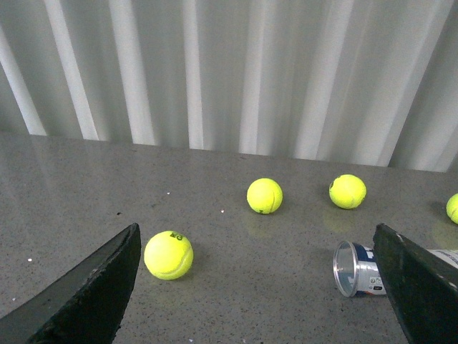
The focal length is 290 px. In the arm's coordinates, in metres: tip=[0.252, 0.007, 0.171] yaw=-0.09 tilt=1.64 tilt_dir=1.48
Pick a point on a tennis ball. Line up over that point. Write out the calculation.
Tennis ball: pixel (169, 254)
Spot straight below the gripper: below the picture
Gap right in the picture ≈ -0.083 m
Gap up in the picture ≈ 0.215 m
Picture right, in the arm's axes = (cos(yaw), sin(yaw)) = (cos(-0.09), sin(-0.09)) = (0.996, -0.090)
Picture up, in the arm's axes = (-sin(yaw), cos(yaw)) = (0.090, 0.996)
Move = gap right * picture right + gap up * picture up = -0.083 * (0.996, -0.090) + 0.215 * (0.090, 0.996) = (-0.063, 0.222) m
Target = tip + move = (0.252, 0.007) + (-0.063, 0.222) = (0.189, 0.229) m
Distance to move = sqrt((-0.063)^2 + 0.222^2) = 0.231 m
Lined up before moving (within 0.02 m)? 0.231 >= 0.02, so no
